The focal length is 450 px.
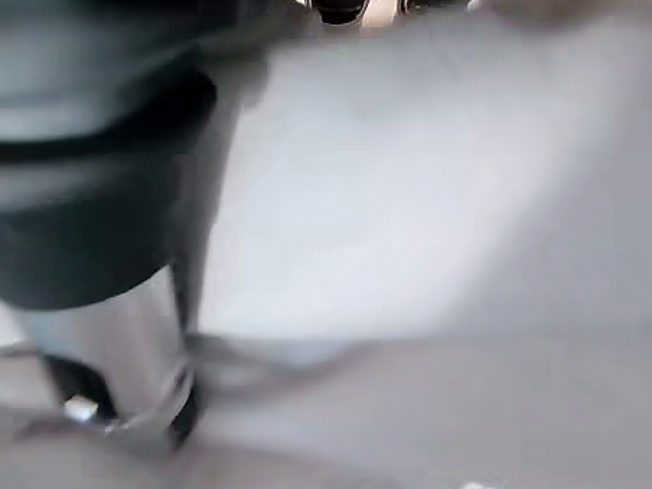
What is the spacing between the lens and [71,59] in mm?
71

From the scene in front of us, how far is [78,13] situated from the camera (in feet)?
0.22

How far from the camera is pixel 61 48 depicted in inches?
2.75

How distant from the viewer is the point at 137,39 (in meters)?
0.07

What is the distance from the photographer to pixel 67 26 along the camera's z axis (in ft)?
0.22
